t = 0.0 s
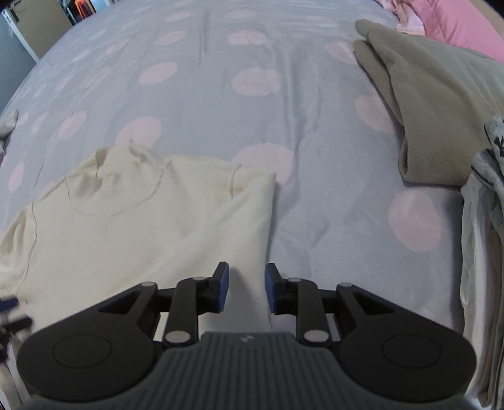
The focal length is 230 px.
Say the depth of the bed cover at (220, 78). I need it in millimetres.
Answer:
That's 309mm.
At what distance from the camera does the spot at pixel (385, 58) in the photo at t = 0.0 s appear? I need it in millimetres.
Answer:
Roughly 231mm from the viewpoint.
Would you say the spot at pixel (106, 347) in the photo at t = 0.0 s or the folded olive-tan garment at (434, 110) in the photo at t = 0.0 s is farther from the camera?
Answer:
The farther one is the folded olive-tan garment at (434, 110) in the photo at t = 0.0 s.
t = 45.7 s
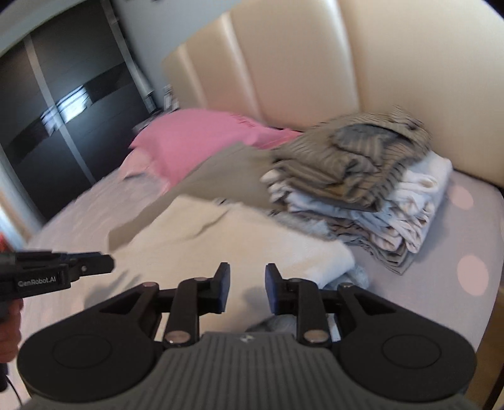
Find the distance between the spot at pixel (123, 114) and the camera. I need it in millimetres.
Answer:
It's roughly 2000mm from the lens.
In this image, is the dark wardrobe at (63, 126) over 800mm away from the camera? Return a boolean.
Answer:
True
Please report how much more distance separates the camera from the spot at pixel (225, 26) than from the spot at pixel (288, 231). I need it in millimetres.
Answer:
The gap is 446mm.
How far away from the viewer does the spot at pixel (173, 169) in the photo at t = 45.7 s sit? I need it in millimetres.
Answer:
It's roughly 704mm from the lens.
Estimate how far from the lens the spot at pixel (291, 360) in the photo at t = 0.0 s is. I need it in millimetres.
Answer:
About 48mm.
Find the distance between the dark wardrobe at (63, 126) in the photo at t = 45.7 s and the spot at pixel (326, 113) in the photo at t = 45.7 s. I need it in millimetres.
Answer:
roughly 2366mm
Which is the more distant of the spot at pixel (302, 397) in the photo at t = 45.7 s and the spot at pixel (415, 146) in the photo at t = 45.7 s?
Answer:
I think the spot at pixel (415, 146) in the photo at t = 45.7 s.
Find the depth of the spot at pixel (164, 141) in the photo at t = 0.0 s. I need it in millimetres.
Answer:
I'd say 273mm.
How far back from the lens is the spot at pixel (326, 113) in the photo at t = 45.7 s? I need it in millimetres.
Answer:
The depth is 647mm.
